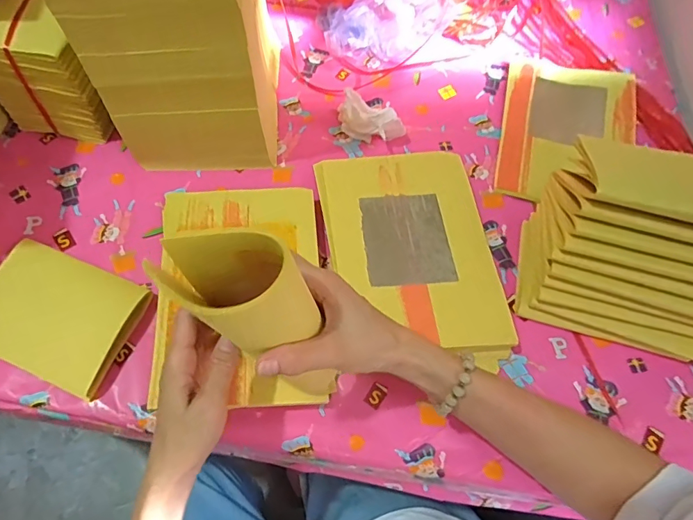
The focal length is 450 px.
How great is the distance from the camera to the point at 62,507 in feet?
3.190

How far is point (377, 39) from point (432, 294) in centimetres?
38.3

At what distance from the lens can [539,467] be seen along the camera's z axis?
351 millimetres

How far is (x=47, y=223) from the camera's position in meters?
0.483

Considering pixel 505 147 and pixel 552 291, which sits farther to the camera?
pixel 505 147

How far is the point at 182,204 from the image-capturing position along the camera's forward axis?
1.599 feet

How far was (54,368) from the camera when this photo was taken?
1.322 feet

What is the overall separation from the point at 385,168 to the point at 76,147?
383 millimetres

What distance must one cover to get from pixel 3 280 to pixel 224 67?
31.2 cm

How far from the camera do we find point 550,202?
0.492 metres

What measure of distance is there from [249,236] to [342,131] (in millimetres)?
332

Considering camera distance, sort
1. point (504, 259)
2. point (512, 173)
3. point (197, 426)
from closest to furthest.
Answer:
point (197, 426), point (504, 259), point (512, 173)

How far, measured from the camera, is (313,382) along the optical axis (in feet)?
1.340

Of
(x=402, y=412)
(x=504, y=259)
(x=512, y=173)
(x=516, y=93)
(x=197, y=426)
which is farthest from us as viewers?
(x=516, y=93)

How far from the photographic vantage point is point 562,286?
1.476 ft

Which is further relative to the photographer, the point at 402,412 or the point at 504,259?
the point at 504,259

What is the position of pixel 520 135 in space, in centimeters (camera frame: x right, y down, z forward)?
(21.7, -15.7, 59.2)

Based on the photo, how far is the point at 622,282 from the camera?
1.417ft

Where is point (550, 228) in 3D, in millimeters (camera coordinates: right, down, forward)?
(201, -31, 471)

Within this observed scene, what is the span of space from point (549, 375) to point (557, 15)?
0.554m

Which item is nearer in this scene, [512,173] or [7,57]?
[7,57]

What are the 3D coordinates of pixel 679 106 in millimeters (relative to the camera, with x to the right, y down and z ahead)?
(433, -202, 639)
